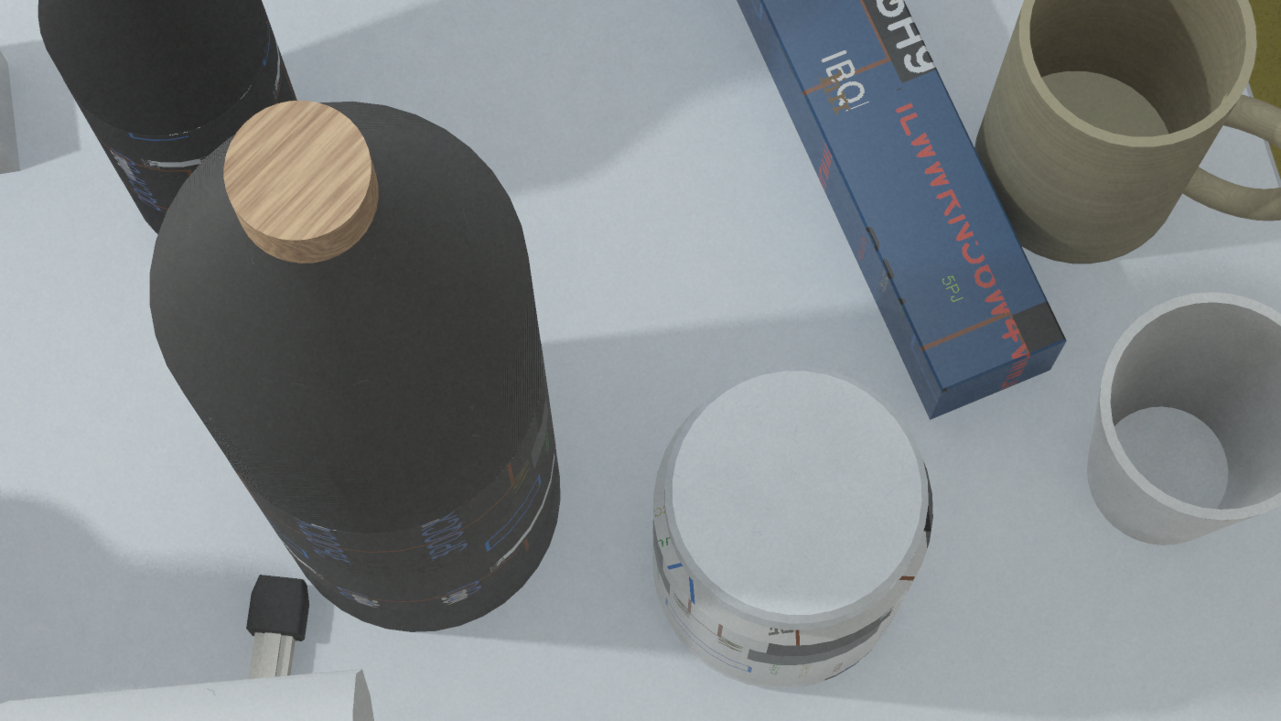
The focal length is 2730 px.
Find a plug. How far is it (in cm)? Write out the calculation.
Position in the image: (276, 623)
Endpoints: (247, 624), (305, 632)
Size in pixels = √((305 − 247)² + (632 − 624)²) = 59 px
Physical size ≈ 1.8 cm
Depth = focal length × physical size / size in pixels = 2730 × 1.8 / 59 = 83.3 cm
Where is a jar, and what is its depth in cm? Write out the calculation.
Position in the image: (789, 525)
Endpoints: (653, 527), (931, 527)
Size in pixels = 931 − 653 = 278 px
Physical size ≈ 7.7 cm
Depth = focal length × physical size / size in pixels = 2730 × 7.7 / 278 = 75.6 cm
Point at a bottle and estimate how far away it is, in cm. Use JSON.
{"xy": [367, 356], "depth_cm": 59.5}
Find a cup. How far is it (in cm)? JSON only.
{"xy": [1189, 420], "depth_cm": 85.6}
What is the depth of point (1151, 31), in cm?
84.1
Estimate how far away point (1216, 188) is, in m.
0.848
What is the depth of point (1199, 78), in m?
0.832
